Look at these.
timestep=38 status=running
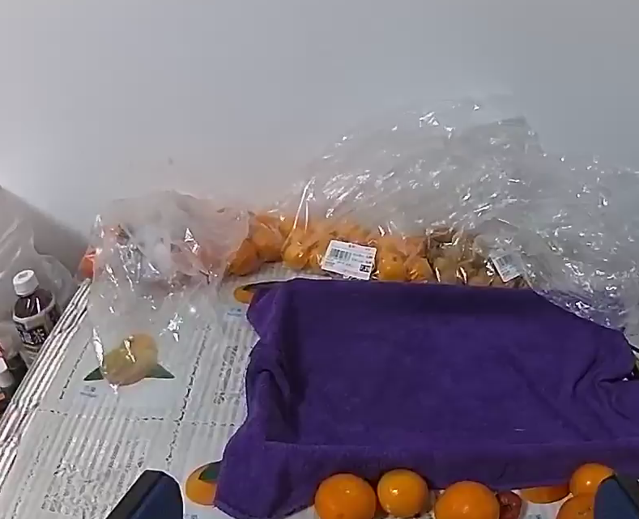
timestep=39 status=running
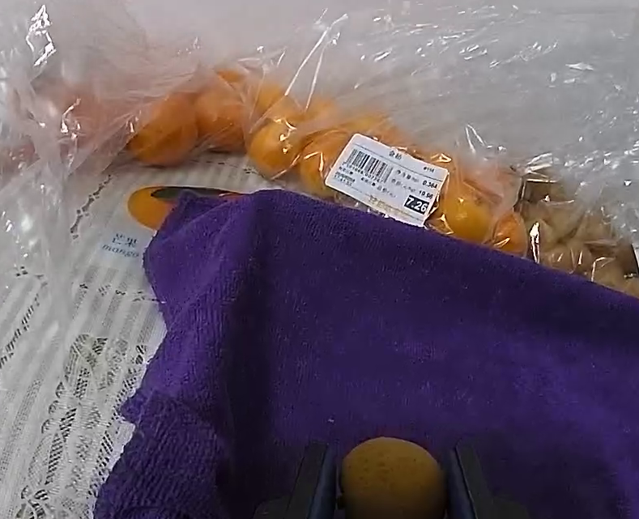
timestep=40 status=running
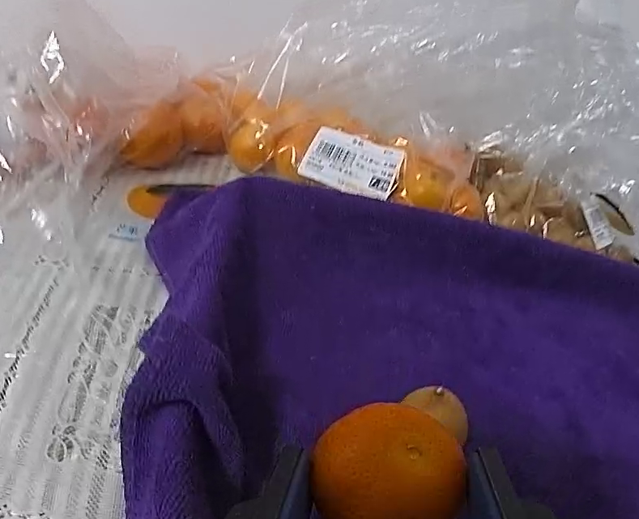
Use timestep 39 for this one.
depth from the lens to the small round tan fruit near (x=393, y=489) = 4.0 inches
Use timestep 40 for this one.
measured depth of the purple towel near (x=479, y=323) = 9.3 inches
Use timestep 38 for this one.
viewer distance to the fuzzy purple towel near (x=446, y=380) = 16.5 inches
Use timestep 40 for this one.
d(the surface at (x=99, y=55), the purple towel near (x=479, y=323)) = 10.0 inches
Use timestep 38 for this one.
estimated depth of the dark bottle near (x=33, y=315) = 20.4 inches
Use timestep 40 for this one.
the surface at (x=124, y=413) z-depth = 4.8 inches
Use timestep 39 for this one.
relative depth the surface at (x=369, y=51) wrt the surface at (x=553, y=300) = 2.5 inches
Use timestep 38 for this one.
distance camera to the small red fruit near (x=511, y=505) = 11.4 inches
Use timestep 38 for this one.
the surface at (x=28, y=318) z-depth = 20.3 inches
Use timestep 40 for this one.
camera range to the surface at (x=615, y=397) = 8.3 inches
